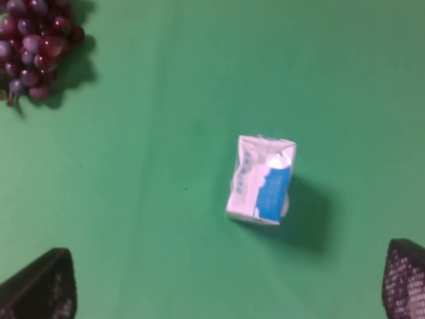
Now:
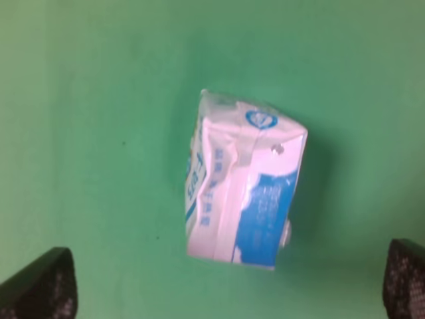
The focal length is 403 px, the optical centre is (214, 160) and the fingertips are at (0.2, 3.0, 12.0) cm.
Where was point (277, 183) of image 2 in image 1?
[280, 173]
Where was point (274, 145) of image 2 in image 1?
[277, 151]
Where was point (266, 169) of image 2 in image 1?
[273, 165]
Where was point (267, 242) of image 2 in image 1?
[275, 205]
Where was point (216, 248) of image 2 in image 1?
[244, 207]
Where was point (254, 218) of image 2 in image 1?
[266, 192]
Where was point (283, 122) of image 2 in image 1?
[282, 139]
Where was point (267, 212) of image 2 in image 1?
[274, 189]
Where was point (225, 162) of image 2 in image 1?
[251, 160]
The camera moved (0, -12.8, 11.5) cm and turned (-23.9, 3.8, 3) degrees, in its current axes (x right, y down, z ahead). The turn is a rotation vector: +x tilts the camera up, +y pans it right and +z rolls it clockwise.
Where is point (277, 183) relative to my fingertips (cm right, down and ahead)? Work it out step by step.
In image 1: (280, 173)
Lens distortion: small
Corrected for the turn = (280, 173) rotated by (23.9, -3.8, -3) degrees = (253, -6)
Disparity in y = -6 - 183 = -189 px
Pixels from centre = -6 - 160 = -166 px
Depth = (focal length · move down - pixels from centre · move ahead) / disparity = (403 · (-12.8) - (-166) · 11.5) / (-189) = (-5158.4 - (-1909)) / (-189) = -3249.4 / (-189) = 17.2 cm
Right of the camera = (x - centre x) · depth / focal length = (277 - 214) · 17.2 / 403 = 2.7 cm
Down from the camera = (y - centre y) · depth / focal length = (183 - 160) · 17.2 / 403 = 1.0 cm
From the fingertips = (right, down, depth) - fingertips = (2.7, 1.0, 17.2) - (0.2, 3.0, 12.0) = (2.5, -2.0, 5.2) cm
Between the fingers? no
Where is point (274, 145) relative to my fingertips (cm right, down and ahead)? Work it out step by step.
In image 1: (277, 151)
Lens distortion: small
Corrected for the turn = (277, 151) rotated by (23.9, -3.8, -3) degrees = (249, -32)
Disparity in y = -32 - 145 = -177 px
Pixels from centre = -32 - 160 = -192 px
Depth = (focal length · move down - pixels from centre · move ahead) / disparity = (403 · (-12.8) - (-192) · 11.5) / (-177) = (-5158.4 - (-2208)) / (-177) = -2950.4 / (-177) = 16.7 cm
Right of the camera = (x - centre x) · depth / focal length = (274 - 214) · 16.7 / 403 = 2.5 cm
Down from the camera = (y - centre y) · depth / focal length = (145 - 160) · 16.7 / 403 = -0.6 cm
From the fingertips = (right, down, depth) - fingertips = (2.5, -0.6, 16.7) - (0.2, 3.0, 12.0) = (2.3, -3.6, 4.7) cm
Between the fingers? no
